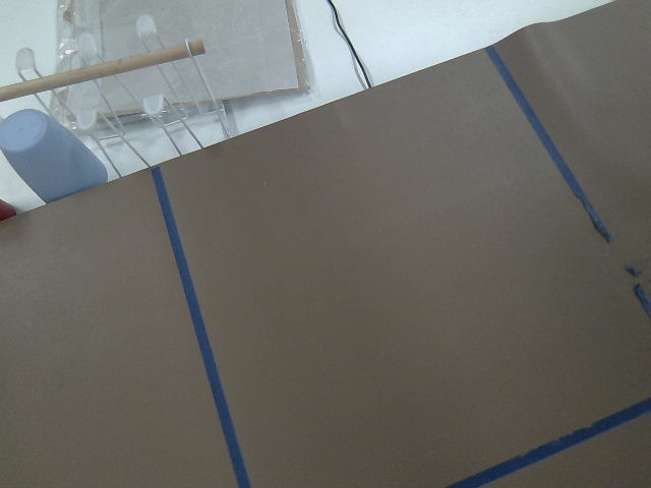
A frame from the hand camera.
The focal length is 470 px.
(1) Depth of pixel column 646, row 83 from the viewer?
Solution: 52.5cm or so.
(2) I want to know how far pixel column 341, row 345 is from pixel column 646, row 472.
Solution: About 28.5cm apart.
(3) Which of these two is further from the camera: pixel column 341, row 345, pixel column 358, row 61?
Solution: That's pixel column 358, row 61.
